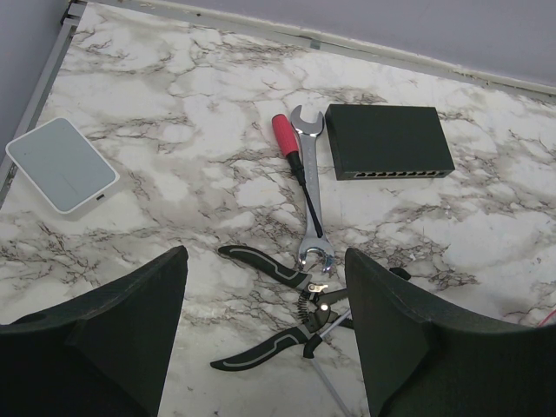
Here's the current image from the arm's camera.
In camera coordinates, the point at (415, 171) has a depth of 43.3 centimetres.
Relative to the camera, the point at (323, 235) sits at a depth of 39.5 centimetres.
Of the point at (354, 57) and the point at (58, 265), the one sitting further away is the point at (354, 57).
